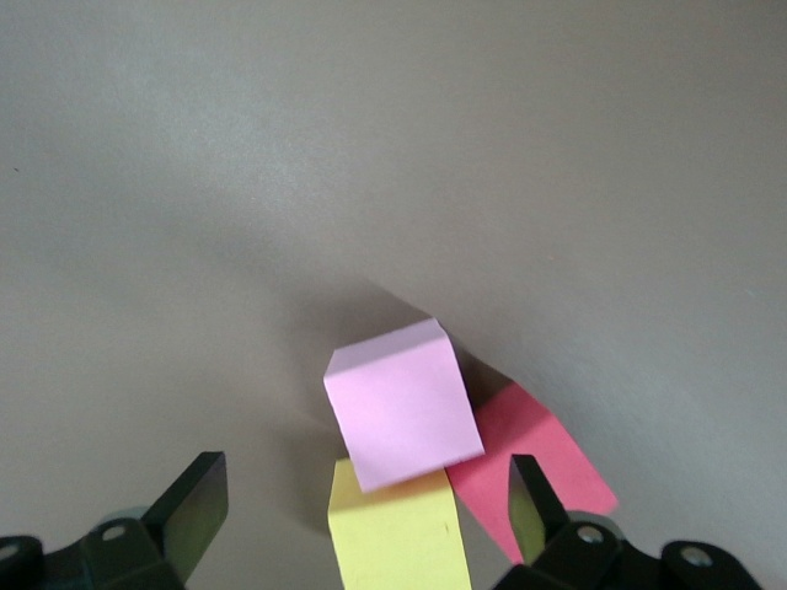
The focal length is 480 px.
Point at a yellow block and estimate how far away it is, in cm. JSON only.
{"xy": [397, 537], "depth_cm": 23.1}
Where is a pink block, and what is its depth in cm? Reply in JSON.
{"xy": [397, 396], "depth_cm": 22.4}
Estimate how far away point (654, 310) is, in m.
0.288
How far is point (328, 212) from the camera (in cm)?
27.0
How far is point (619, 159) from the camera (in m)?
0.276
